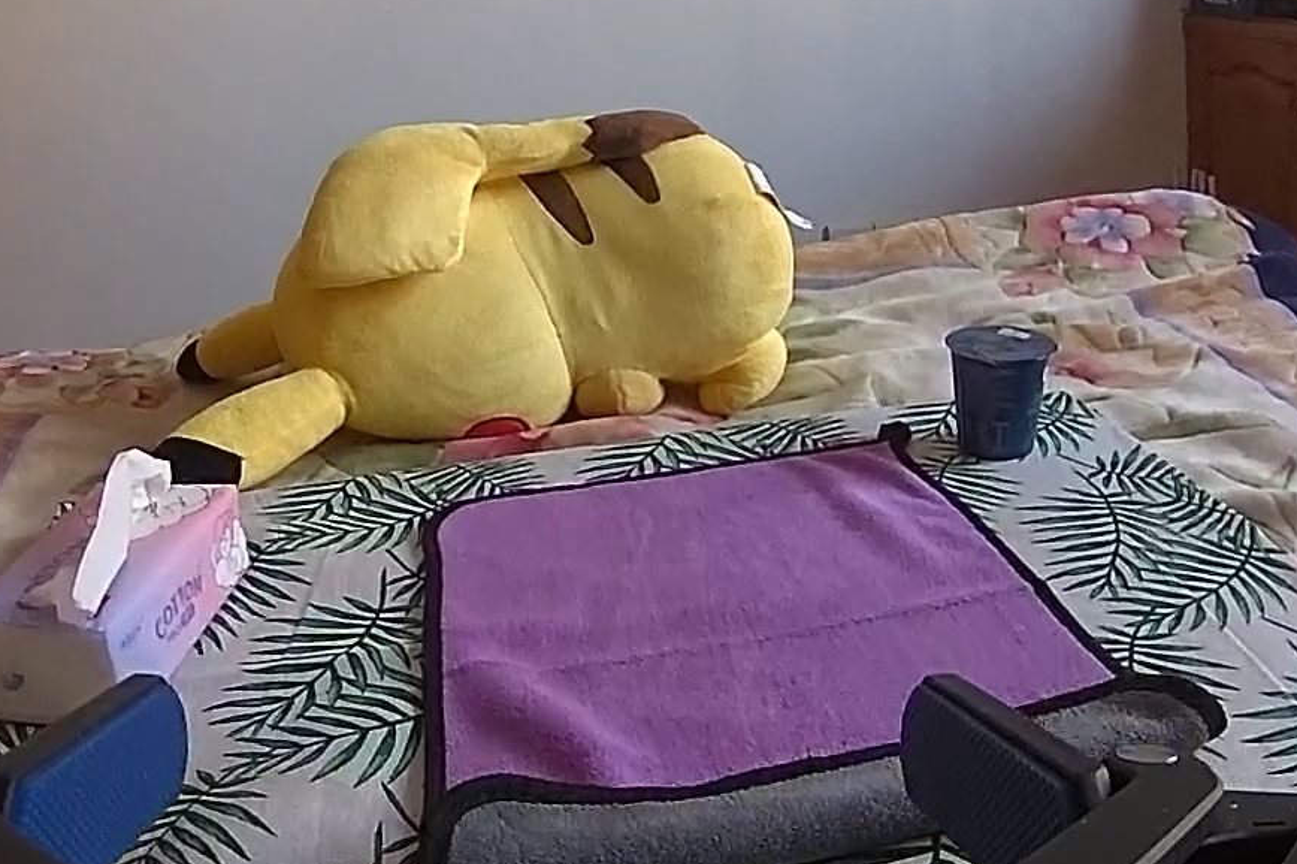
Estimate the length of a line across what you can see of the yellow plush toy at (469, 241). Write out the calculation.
Actual span ≈ 21.2 cm
Opposite edges: (452, 125), (496, 418)
Apparent span = √((496 − 452)² + (418 − 125)²) = 296 px
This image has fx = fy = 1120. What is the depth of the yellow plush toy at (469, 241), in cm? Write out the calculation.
Depth = focal length × actual span ÷ apparent span = 1120 × 21.2 ÷ 296 = 80.2 cm
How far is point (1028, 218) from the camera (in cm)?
108.5
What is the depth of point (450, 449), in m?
0.76
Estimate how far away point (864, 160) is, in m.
1.80
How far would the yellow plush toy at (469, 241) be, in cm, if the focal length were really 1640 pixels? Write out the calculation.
Depth = focal length × actual span ÷ apparent span = 1640 × 21.2 ÷ 296 = 117.5 cm
